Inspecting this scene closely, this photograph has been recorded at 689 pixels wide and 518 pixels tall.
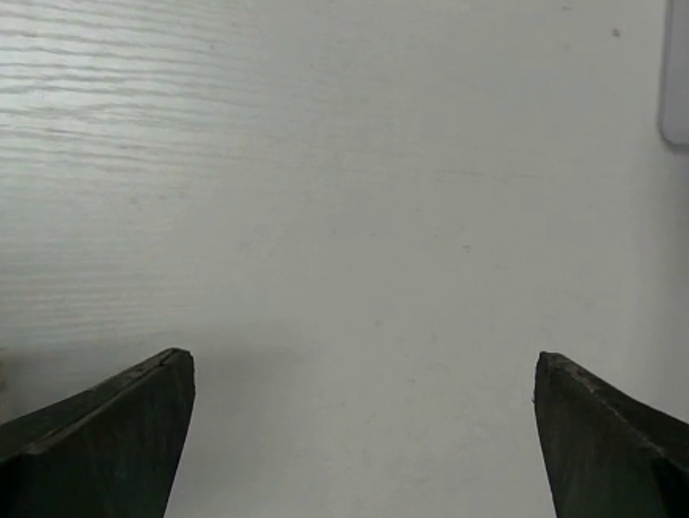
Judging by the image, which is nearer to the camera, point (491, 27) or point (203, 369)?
point (203, 369)

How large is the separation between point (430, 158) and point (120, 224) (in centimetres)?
15.8

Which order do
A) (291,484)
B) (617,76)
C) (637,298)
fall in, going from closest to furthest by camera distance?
(291,484), (617,76), (637,298)

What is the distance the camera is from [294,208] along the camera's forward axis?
0.279 meters

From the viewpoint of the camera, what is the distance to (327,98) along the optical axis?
283 millimetres

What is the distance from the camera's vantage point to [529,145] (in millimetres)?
363

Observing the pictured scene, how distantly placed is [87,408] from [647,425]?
0.299 ft

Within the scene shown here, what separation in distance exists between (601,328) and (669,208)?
11.6 centimetres

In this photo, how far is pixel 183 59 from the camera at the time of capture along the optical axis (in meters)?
0.244

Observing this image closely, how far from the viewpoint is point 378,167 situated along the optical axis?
302 millimetres

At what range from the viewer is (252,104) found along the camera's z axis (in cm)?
26.2

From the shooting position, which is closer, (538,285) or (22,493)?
(22,493)

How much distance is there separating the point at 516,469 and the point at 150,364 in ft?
1.064

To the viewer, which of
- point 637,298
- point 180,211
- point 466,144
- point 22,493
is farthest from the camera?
point 637,298

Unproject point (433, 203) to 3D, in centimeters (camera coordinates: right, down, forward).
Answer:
(4.7, -2.9, 32.5)

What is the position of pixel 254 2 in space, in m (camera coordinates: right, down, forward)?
(-0.036, -0.104, 0.259)

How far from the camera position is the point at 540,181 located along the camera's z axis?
1.222 feet

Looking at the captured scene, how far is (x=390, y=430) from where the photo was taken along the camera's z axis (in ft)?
1.068

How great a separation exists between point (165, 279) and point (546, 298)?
0.802ft

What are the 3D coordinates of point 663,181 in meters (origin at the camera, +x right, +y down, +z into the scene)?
(0.241, -0.058, 0.454)

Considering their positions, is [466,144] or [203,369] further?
[466,144]

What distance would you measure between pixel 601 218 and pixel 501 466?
18.0cm

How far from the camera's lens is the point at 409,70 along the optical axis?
1.008 feet
